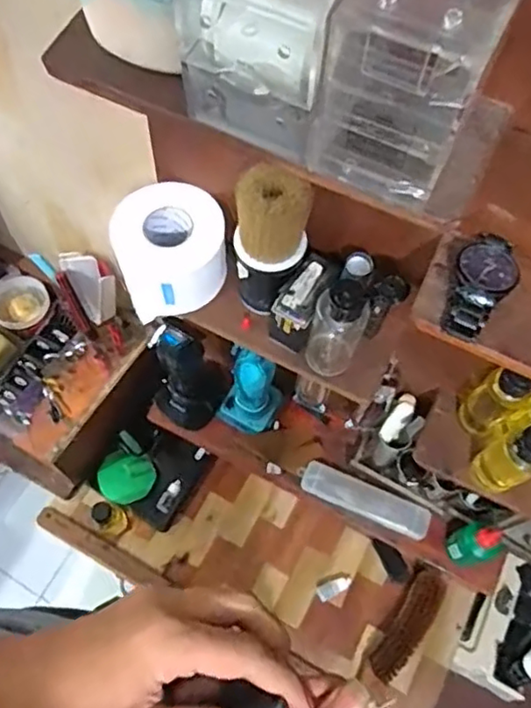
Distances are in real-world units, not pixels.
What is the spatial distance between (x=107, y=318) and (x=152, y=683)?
0.630 m

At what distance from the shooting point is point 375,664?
790 millimetres

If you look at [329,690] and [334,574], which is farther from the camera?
[334,574]

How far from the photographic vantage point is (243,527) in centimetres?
87.1

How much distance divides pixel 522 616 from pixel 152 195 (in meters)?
0.850

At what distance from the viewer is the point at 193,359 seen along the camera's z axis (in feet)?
2.676

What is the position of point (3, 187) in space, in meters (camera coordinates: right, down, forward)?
(-0.319, -0.203, 0.730)

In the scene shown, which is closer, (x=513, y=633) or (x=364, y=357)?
(x=364, y=357)

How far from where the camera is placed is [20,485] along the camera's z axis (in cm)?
183.5

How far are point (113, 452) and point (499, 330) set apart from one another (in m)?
0.632

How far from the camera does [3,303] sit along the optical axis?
0.932 meters

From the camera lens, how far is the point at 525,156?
0.350 m

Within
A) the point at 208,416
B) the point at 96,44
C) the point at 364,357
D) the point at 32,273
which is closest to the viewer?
the point at 96,44

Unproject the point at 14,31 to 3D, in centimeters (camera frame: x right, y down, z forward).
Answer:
(-22.9, -29.5, 54.4)

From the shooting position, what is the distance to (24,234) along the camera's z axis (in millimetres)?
799

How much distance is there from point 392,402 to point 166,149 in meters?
0.348

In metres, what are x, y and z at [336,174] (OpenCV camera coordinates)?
(0.035, -0.089, 0.304)

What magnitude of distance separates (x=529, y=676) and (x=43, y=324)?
34.06 inches

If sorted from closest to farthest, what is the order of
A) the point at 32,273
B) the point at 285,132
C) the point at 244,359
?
the point at 285,132
the point at 244,359
the point at 32,273

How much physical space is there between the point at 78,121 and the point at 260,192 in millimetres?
341

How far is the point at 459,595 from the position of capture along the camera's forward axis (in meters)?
0.841

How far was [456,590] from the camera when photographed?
2.763 feet

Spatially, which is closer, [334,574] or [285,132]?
[285,132]
